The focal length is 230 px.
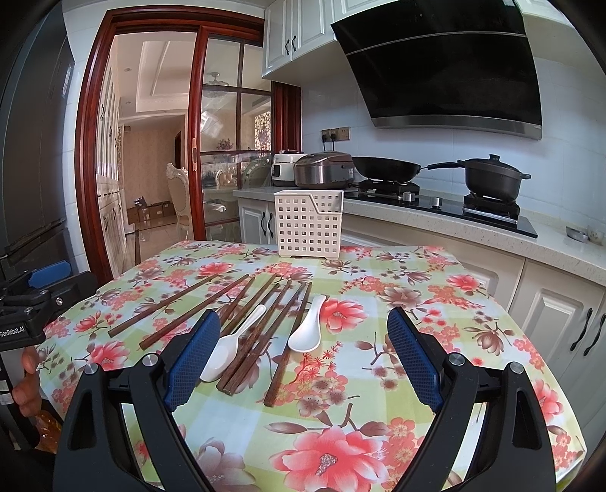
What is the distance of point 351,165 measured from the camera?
4.031ft

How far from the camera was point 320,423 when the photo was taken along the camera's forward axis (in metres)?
0.161

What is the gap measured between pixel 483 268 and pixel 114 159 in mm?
3757

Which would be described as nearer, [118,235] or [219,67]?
[219,67]

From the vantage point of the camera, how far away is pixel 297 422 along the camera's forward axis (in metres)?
0.162

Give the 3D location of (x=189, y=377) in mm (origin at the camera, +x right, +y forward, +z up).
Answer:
(-46, 74, -50)

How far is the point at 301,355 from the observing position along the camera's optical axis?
24.5 cm

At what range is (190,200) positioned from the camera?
139.4cm

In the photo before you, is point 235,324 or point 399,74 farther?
point 399,74

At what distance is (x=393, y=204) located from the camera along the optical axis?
2.334 ft

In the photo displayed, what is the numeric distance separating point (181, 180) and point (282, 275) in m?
2.212

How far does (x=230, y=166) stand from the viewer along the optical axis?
1535mm

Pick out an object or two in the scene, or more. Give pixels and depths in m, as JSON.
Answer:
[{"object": "cream perforated utensil holder", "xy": [308, 223], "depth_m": 0.498}]

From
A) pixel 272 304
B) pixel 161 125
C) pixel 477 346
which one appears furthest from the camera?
pixel 161 125

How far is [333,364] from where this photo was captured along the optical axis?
0.232 m

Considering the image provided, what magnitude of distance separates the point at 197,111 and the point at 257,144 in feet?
1.824

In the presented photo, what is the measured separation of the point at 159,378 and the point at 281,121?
190.3cm

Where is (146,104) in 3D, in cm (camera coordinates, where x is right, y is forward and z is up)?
(-317.3, 316.6, 293.0)
